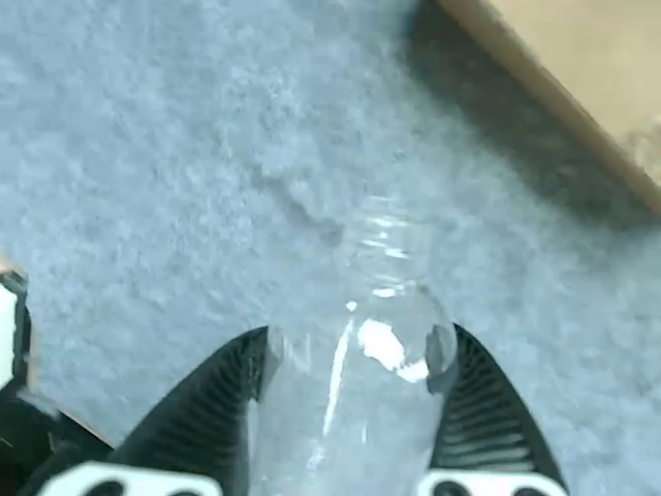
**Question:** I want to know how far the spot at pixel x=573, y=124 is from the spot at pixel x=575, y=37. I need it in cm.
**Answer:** 3.3cm.

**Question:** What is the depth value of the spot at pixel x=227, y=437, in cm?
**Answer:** 8.5cm.

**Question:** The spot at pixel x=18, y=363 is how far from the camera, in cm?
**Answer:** 22.1cm.

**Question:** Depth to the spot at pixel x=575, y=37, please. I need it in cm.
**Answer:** 17.5cm.

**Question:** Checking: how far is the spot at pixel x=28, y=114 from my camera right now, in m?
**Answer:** 0.189m.

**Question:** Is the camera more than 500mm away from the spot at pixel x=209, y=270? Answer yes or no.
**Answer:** No.

